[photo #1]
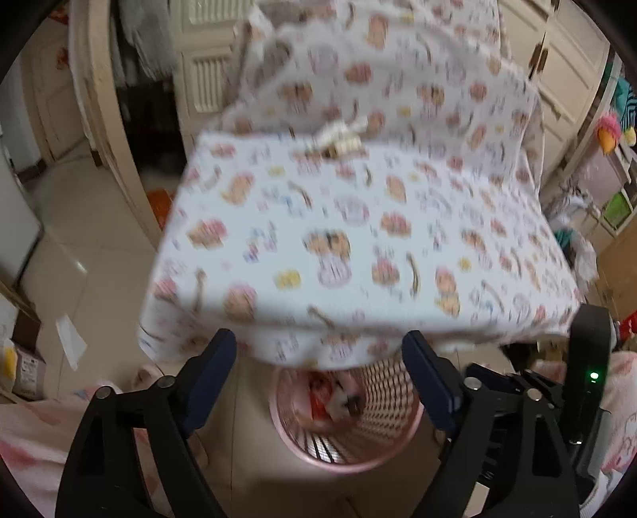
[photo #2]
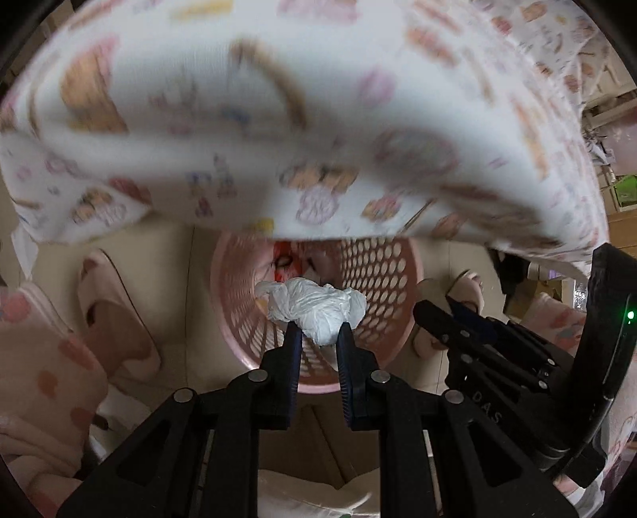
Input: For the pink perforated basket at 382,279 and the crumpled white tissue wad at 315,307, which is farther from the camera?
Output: The pink perforated basket is further.
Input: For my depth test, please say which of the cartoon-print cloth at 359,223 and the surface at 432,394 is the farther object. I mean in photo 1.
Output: Looks like the cartoon-print cloth at 359,223.
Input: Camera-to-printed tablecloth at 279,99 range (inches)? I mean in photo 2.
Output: Looks like 2.0 inches.
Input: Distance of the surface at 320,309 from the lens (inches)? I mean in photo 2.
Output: 4.9 inches or so.
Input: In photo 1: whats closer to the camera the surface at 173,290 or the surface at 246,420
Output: The surface at 173,290, by the look of it.
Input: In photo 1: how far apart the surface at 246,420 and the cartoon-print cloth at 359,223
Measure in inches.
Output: It's about 19.2 inches.
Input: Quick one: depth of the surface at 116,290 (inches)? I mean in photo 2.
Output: Looks like 13.6 inches.
